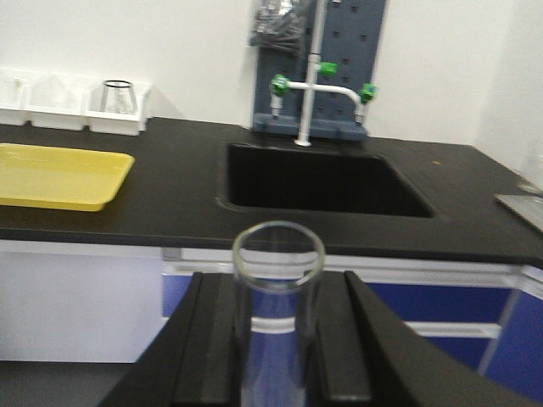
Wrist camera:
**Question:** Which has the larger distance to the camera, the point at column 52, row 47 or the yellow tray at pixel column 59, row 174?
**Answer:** point at column 52, row 47

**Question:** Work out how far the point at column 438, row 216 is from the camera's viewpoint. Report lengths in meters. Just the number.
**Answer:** 1.01

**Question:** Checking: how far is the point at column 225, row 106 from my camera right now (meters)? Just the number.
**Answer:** 1.46

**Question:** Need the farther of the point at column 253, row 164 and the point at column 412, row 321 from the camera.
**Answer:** point at column 253, row 164

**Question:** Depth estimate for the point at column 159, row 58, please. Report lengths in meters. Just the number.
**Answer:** 1.37

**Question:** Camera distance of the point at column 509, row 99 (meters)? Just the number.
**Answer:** 1.42

